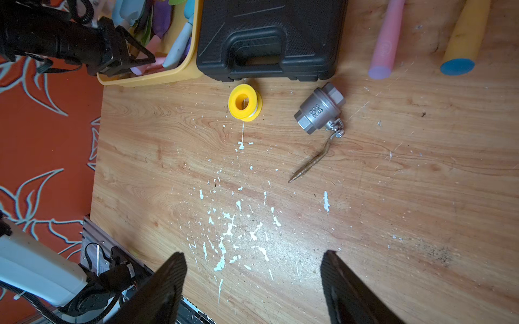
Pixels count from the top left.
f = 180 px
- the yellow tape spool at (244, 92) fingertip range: 28 cm.
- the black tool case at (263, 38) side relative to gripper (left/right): Right.
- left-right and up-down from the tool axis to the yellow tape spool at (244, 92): 2 cm left; 4 cm up.
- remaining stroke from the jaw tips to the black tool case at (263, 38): 25 cm.
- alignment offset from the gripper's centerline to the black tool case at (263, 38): 1 cm right; 12 cm up.
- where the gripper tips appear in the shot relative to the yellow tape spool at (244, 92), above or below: Below.
